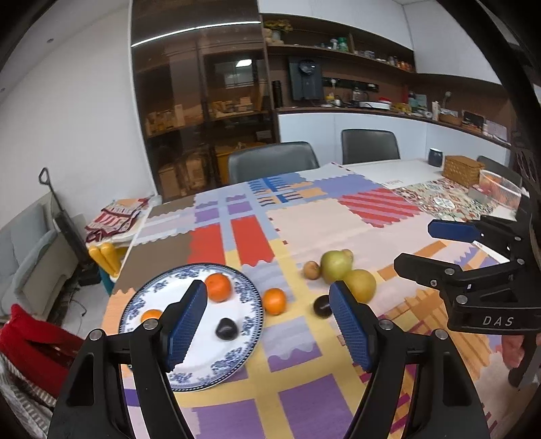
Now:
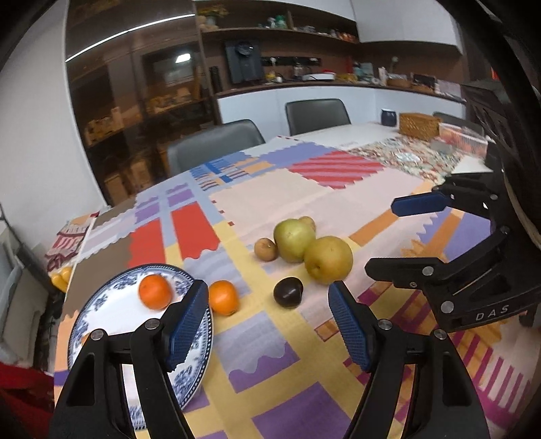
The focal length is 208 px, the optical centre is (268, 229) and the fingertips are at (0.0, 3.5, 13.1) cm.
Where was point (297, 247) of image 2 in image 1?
[337, 274]
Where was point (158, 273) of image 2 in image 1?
[219, 272]
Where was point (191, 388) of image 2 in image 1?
[239, 363]
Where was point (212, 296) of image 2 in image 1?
[267, 298]
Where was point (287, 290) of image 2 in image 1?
[323, 304]
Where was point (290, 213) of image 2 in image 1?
[334, 242]
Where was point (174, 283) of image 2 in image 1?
[234, 283]
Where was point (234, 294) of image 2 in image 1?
[284, 300]
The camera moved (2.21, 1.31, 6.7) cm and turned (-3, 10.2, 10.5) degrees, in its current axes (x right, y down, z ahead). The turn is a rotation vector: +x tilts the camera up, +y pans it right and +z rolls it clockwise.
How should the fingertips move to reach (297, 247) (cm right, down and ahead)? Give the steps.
In image 1: (337, 274)
Lens distortion: small
Corrected for the turn = (337, 274) rotated by (3, -10.2, -10.5) degrees = (303, 252)
Parallax in x = 303 − 297 = 6 px, too small to triangulate
Depth by eye ≈ 20.9 cm
Right of the camera = (x − centre x) × depth / focal length = (297 − 268) × 20.9 / 208 = 2.9 cm
Down from the camera = (y − centre y) × depth / focal length = (247 − 229) × 20.9 / 208 = 1.8 cm
From the fingertips = (right, down, depth) − fingertips = (2.9, 1.8, 20.9) − (0.0, 3.5, 13.1) = (2.9, -1.7, 7.8) cm
Between the fingers? no
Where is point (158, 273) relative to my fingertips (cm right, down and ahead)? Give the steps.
In image 1: (219, 272)
Lens distortion: too large to triangulate
Depth by eye ≈ 23.8 cm
Right of the camera ≈ -14.2 cm
Down from the camera ≈ 5.6 cm
From the fingertips = (right, down, depth) − fingertips = (-14.2, 5.6, 23.8) − (0.0, 3.5, 13.1) = (-14.2, 2.1, 10.7) cm
Between the fingers? no
